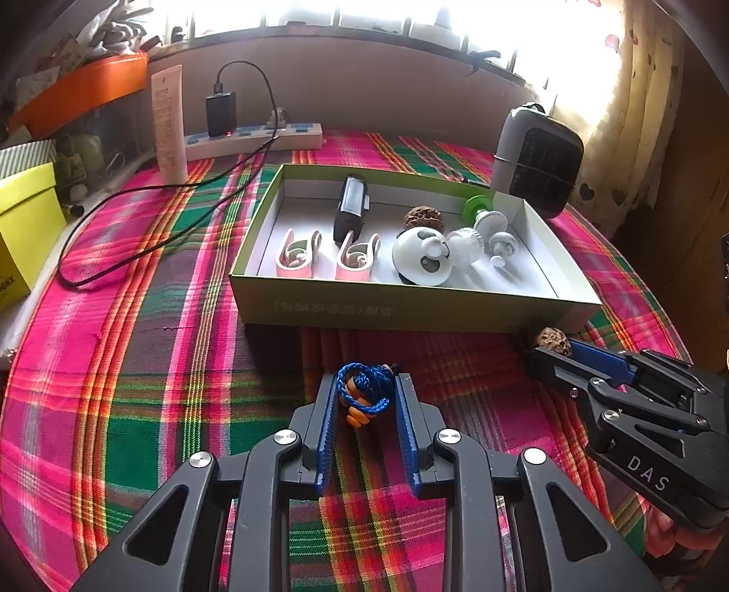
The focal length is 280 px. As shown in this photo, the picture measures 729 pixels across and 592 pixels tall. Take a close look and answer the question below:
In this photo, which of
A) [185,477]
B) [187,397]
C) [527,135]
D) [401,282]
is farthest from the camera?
[527,135]

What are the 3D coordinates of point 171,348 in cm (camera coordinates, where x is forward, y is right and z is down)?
(12.8, -10.7, 2.7)

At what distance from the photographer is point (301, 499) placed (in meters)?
0.060

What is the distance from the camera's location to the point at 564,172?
9.97 inches

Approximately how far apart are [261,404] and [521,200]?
11.28 inches

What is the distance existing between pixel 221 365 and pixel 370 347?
7.8 cm

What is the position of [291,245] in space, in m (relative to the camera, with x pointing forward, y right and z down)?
(0.173, -0.046, -0.032)

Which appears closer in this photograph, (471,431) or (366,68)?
(471,431)

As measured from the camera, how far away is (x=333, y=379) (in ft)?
0.352

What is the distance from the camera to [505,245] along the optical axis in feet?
0.679

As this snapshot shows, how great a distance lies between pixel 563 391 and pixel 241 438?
15.2 cm

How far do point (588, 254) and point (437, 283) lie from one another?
265 mm

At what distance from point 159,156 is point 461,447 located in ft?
1.197

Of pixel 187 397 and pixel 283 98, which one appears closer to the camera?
pixel 187 397

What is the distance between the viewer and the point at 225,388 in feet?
0.392

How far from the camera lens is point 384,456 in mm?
109

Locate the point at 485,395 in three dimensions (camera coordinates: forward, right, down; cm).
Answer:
(13.4, 6.5, 5.3)

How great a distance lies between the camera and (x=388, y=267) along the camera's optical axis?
19.1 cm

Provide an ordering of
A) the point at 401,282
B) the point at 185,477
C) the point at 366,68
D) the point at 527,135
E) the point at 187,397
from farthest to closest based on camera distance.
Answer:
the point at 366,68 > the point at 527,135 > the point at 401,282 > the point at 187,397 > the point at 185,477

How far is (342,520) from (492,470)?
0.066m

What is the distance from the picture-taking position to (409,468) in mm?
71

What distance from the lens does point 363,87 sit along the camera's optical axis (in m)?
0.438

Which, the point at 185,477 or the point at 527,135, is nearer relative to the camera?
the point at 185,477
